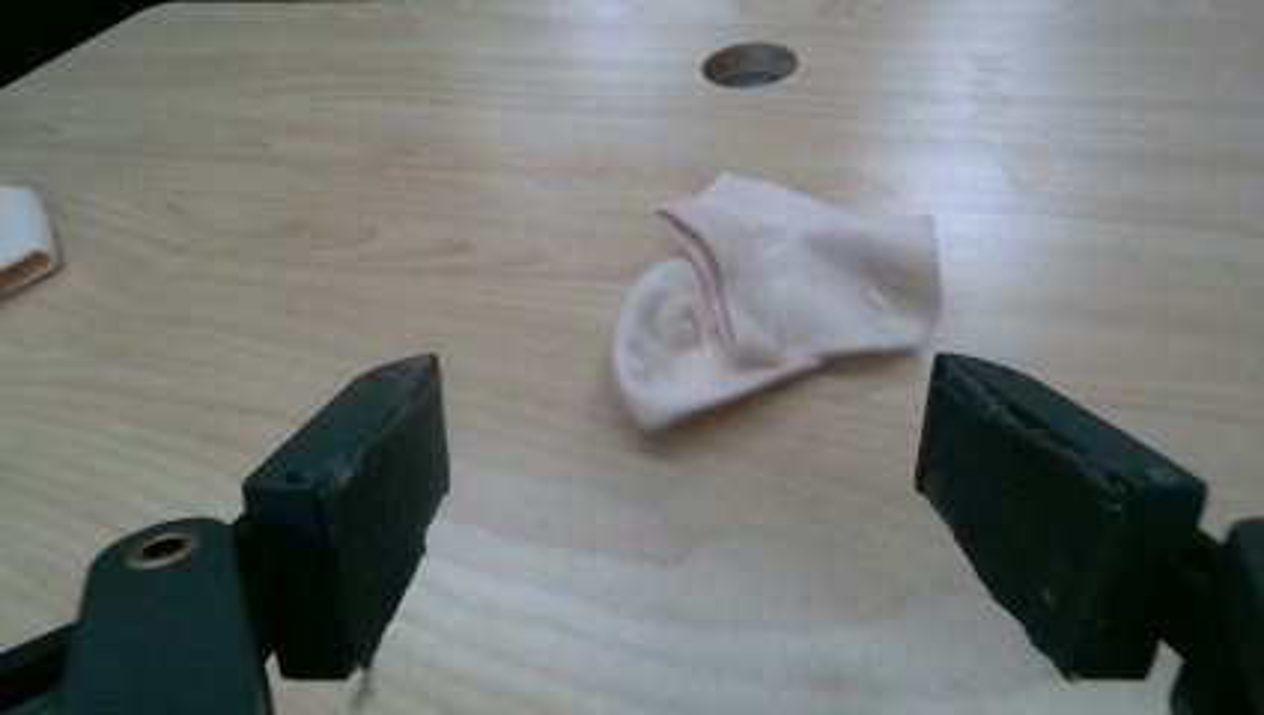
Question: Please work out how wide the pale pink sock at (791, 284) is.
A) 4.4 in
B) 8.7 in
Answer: A) 4.4 in

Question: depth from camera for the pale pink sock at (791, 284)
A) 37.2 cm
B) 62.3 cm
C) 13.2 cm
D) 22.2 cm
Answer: D) 22.2 cm

